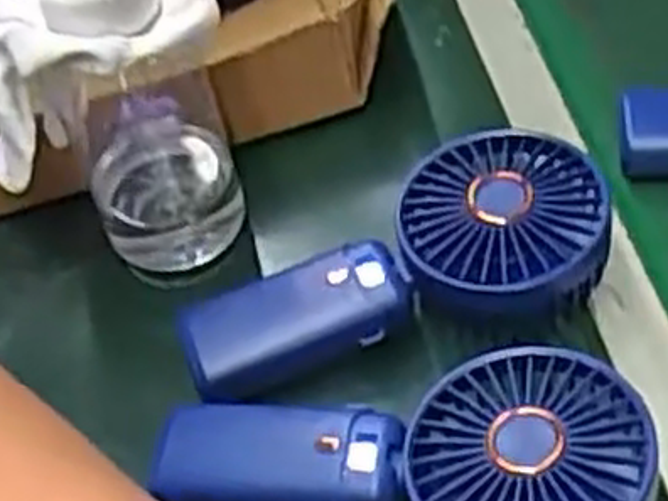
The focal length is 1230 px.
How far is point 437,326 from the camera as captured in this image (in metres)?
0.538

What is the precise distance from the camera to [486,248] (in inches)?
19.95

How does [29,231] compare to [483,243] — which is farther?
[29,231]

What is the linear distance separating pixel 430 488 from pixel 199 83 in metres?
0.216

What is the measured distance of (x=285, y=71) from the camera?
1.900ft

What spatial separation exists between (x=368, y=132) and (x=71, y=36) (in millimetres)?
186

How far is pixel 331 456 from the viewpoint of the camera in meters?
0.449

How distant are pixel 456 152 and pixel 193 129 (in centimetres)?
12.1

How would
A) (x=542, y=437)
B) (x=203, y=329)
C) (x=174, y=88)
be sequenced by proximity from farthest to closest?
1. (x=174, y=88)
2. (x=203, y=329)
3. (x=542, y=437)

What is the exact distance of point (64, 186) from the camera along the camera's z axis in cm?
59.3

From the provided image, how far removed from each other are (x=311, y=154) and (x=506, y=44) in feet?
0.454

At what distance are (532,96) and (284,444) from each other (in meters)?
0.281

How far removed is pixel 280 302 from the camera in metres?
0.511

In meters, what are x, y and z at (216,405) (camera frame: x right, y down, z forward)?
(-0.044, 0.059, 0.472)

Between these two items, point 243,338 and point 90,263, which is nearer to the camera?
point 243,338

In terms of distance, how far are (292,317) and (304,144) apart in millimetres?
125

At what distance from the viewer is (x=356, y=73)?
0.603 metres

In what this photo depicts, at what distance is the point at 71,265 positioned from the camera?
1.875 feet

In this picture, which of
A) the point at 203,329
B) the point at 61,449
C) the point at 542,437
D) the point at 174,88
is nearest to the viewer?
the point at 61,449

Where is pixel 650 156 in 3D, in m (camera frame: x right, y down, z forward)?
(0.148, -0.044, 0.570)

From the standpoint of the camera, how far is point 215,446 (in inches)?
17.98

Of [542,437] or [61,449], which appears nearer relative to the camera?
[61,449]

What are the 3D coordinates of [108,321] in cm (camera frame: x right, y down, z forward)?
(-10.2, 3.2, 57.0)
